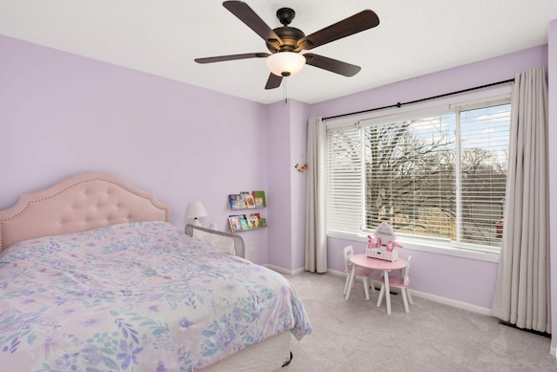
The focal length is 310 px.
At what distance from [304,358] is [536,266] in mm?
2058

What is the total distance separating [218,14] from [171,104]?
156 centimetres

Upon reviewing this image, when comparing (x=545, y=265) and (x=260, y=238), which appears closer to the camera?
(x=545, y=265)

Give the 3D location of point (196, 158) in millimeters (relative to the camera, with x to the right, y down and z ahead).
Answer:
(-999, -336, 3693)

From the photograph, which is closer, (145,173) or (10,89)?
(10,89)

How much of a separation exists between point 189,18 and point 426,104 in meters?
2.54

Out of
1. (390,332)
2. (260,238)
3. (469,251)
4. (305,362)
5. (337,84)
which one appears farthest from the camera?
(260,238)

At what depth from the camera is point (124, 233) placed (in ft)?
9.03

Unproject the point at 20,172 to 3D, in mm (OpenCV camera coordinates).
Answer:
(-2130, -110, 2489)

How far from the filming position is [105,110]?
297cm

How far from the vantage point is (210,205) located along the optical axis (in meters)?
3.83

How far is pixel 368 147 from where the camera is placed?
13.0ft

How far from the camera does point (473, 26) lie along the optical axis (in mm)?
2330

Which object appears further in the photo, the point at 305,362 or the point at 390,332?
the point at 390,332

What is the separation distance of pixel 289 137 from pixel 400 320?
100 inches

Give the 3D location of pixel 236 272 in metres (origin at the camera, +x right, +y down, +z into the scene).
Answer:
(-0.28, 0.58, 2.05)

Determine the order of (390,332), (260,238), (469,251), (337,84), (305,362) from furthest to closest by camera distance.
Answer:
(260,238) > (337,84) > (469,251) > (390,332) > (305,362)

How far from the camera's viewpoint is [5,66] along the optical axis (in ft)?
7.97

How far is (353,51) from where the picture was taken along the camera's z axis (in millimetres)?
2733

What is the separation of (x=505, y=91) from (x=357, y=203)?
1.93m

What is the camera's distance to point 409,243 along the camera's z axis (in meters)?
3.47

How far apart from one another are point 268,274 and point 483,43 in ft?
8.55

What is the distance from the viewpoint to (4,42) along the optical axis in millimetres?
2427
